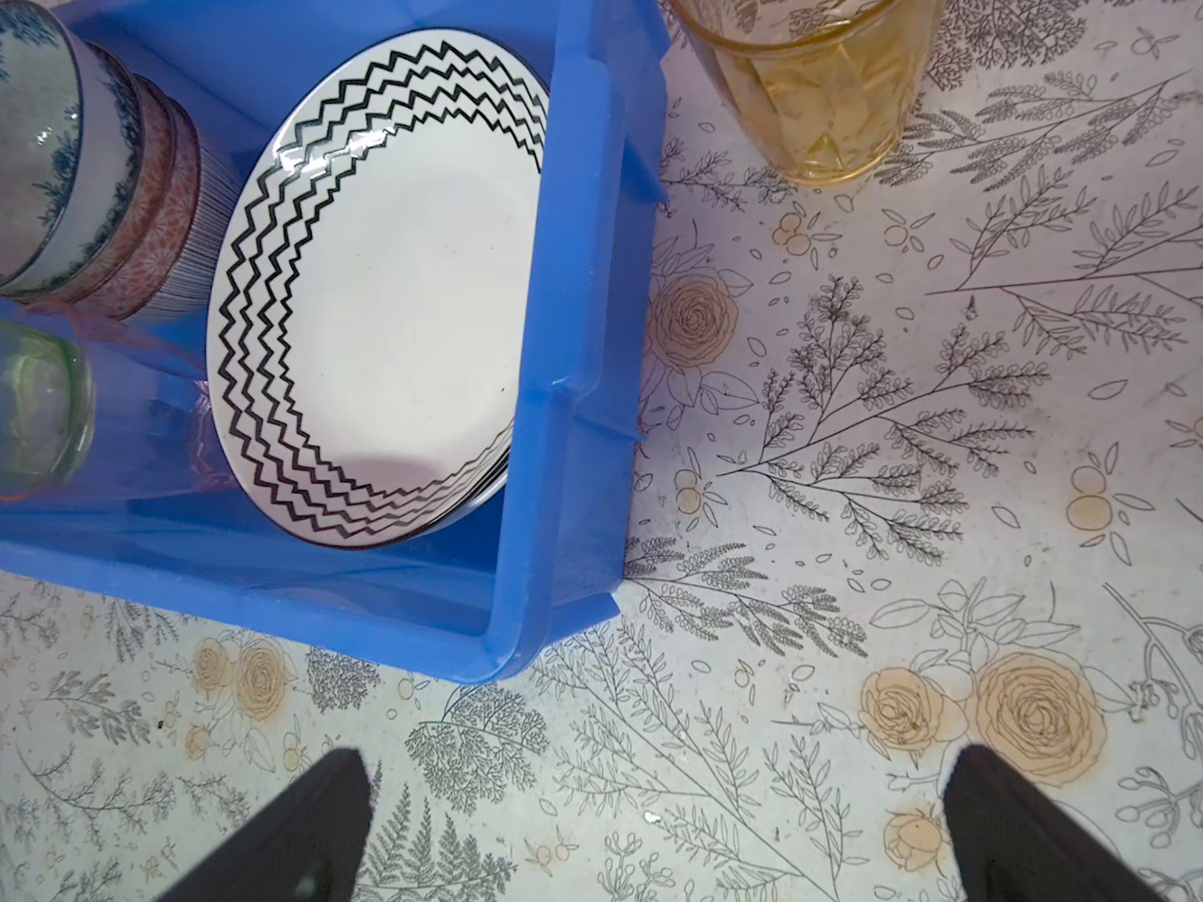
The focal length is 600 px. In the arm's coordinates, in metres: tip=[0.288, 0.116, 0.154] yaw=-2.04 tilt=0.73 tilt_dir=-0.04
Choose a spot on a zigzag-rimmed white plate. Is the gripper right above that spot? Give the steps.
Zigzag-rimmed white plate: at (373, 269)
Spot straight below the gripper: (785, 655)
Gap right in the image ≈ -0.188 m
Gap up in the image ≈ 0.166 m
Image right, in the arm's axes = (cos(yaw), sin(yaw)) = (cos(-2.04), sin(-2.04)) = (-0.452, -0.892)
Image up, in the arm's axes = (-sin(yaw), cos(yaw)) = (0.892, -0.452)
Move = gap right * image right + gap up * image up = -0.188 * (-0.452, -0.892) + 0.166 * (0.892, -0.452) = (0.233, 0.093) m
New position = tip + move = (0.288, 0.116) + (0.233, 0.093) = (0.521, 0.209) m
Length of the move = sqrt(0.233^2 + 0.093^2) = 0.251 m
Lined up (within 0.02 m)? 0.251 >= 0.02, so no
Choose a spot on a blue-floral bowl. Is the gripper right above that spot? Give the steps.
Blue-floral bowl: at (28, 151)
Spot straight below the gripper: (785, 655)
Gap right in the image ≈ -0.349 m
Gap up in the image ≈ 0.224 m
Image right, in the arm's axes = (cos(yaw), sin(yaw)) = (cos(-2.04), sin(-2.04)) = (-0.452, -0.892)
Image up, in the arm's axes = (-sin(yaw), cos(yaw)) = (0.892, -0.452)
Move = gap right * image right + gap up * image up = -0.349 * (-0.452, -0.892) + 0.224 * (0.892, -0.452) = (0.358, 0.210) m
New position = tip + move = (0.288, 0.116) + (0.358, 0.210) = (0.646, 0.326) m
Length of the move = sqrt(0.358^2 + 0.210^2) = 0.415 m
Lined up (within 0.02 m)? 0.415 >= 0.02, so no
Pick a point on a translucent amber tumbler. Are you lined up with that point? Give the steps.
Translucent amber tumbler: at (806, 5)
Spot straight below the gripper: (785, 655)
Gap right in the image ≈ 0.022 m
Gap up in the image ≈ 0.250 m
Image right, in the arm's axes = (cos(yaw), sin(yaw)) = (cos(-2.04), sin(-2.04)) = (-0.452, -0.892)
Image up, in the arm's axes = (-sin(yaw), cos(yaw)) = (0.892, -0.452)
Move = gap right * image right + gap up * image up = 0.022 * (-0.452, -0.892) + 0.250 * (0.892, -0.452) = (0.213, -0.133) m
New position = tip + move = (0.288, 0.116) + (0.213, -0.133) = (0.501, -0.017) m
Length of the move = sqrt(0.213^2 + (-0.133)^2) = 0.251 m
Lined up (within 0.02 m)? 0.251 >= 0.02, so no
